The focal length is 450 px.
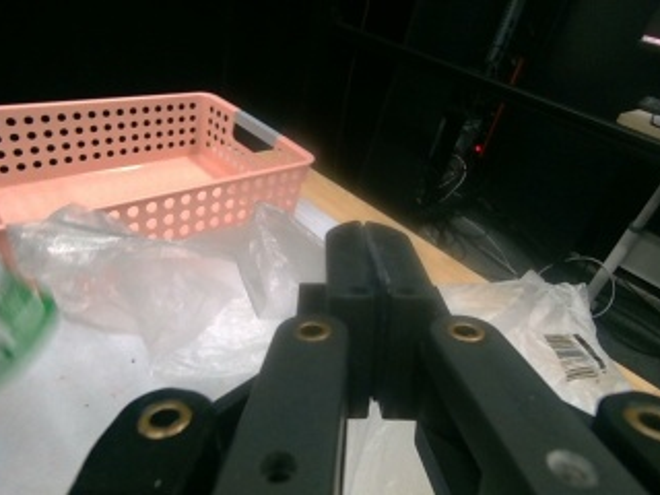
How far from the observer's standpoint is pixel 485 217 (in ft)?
6.50

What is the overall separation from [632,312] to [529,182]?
622 mm

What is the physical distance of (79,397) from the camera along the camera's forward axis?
0.932 ft

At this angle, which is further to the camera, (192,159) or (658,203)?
(658,203)

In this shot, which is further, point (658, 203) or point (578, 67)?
point (578, 67)

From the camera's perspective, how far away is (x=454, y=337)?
0.232 feet

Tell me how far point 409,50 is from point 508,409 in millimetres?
1265

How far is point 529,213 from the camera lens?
181.0cm

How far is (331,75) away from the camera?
139.1 cm

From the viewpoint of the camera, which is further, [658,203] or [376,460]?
[658,203]

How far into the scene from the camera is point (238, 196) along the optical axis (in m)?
0.41

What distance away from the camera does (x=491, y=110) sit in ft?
6.19

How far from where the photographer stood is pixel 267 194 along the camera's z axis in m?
0.43

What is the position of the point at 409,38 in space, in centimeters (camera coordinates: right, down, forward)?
(24.2, -63.8, 136.2)

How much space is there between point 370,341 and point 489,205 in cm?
204.2

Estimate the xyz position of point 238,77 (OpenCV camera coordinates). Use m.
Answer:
(-0.253, -0.471, 1.235)

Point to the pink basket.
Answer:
(232, 163)

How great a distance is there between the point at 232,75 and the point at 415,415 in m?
1.28
